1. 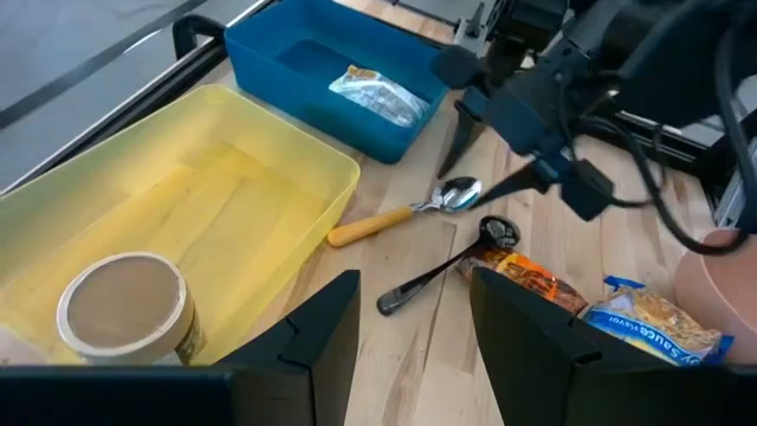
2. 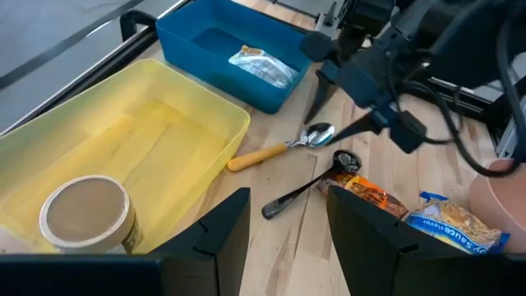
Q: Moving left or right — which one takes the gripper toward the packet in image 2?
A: Right
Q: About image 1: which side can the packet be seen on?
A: Right
